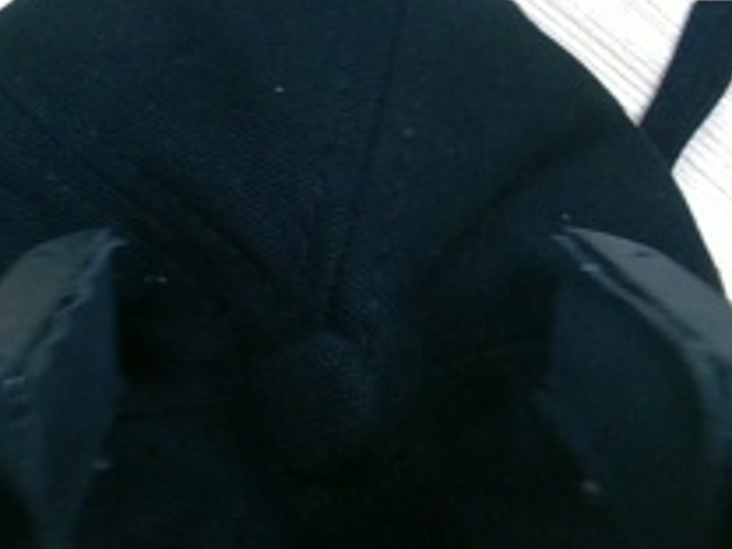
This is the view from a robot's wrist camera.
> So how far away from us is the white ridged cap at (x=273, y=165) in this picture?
no white ridged cap in view
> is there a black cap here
yes
